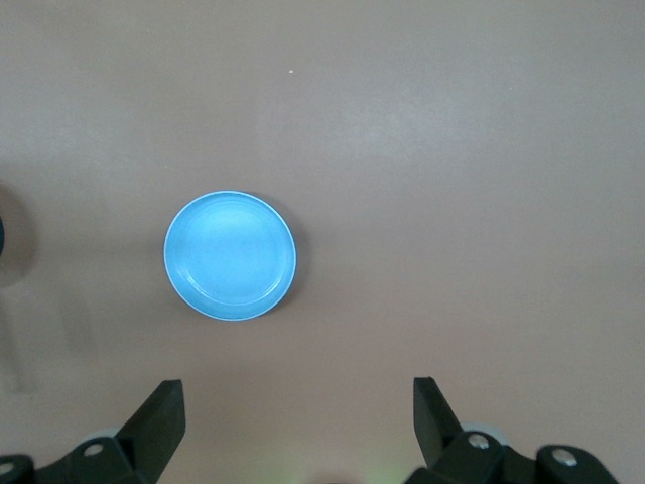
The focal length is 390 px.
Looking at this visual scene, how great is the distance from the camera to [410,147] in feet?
1.853

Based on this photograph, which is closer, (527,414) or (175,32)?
(175,32)

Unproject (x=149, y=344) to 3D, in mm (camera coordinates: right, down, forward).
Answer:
(-284, 163, 628)

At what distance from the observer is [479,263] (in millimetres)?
593

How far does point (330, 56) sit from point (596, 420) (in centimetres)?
71.1

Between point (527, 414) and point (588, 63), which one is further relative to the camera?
point (527, 414)

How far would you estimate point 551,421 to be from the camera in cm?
63.6

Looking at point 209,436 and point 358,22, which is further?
point 209,436

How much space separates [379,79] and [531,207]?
0.959 feet

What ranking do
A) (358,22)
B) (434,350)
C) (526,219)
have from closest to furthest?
(358,22), (526,219), (434,350)

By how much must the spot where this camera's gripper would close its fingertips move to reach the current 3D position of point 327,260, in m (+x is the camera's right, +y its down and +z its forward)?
(0.014, -0.034, 0.433)

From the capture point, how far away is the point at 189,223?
57.7 centimetres

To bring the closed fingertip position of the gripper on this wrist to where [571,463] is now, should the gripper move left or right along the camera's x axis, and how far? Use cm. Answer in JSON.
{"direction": "right", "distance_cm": 7.0}

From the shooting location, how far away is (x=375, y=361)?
0.624 metres

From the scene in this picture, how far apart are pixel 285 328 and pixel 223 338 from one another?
0.102 metres

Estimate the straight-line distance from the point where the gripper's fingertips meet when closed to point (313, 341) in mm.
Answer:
466

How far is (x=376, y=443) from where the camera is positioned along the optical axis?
2.130ft

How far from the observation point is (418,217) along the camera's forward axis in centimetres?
58.2

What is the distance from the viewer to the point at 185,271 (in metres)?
0.594

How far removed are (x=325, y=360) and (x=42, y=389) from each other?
47.5 centimetres

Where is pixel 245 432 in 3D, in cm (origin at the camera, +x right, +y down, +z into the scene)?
(-13.3, 31.6, 65.1)

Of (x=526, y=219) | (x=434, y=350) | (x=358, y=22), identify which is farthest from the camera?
(x=434, y=350)

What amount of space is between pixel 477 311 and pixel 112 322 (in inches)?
22.81

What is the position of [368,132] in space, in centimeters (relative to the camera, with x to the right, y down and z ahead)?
(6.3, -16.0, 56.3)

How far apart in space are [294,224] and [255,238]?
62mm

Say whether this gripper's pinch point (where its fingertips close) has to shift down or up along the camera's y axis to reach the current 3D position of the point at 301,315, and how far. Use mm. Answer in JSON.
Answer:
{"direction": "down", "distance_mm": 52}

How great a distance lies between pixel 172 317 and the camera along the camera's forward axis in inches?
24.35
